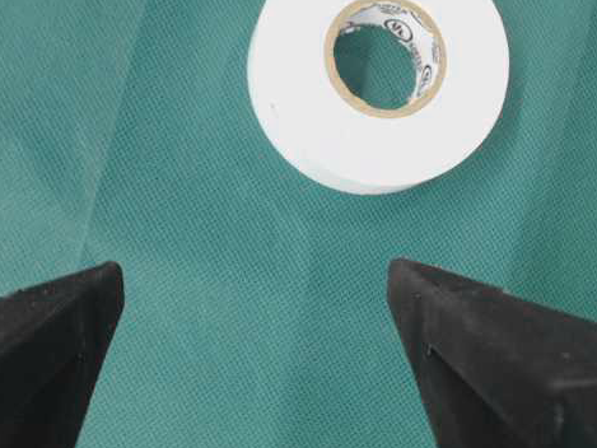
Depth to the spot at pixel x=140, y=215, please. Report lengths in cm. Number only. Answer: 24.1
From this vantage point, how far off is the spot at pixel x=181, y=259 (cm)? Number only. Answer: 24.2
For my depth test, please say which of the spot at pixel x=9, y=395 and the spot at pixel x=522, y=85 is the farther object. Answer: spot at pixel x=522, y=85
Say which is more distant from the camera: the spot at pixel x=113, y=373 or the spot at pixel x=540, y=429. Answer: spot at pixel x=113, y=373
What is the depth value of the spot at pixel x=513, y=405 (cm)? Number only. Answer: 9.9
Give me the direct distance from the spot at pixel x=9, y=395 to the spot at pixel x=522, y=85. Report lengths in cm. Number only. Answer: 20.9
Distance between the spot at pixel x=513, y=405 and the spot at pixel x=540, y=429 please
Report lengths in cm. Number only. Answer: 0.8
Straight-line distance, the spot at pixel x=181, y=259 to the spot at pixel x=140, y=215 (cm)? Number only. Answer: 1.7
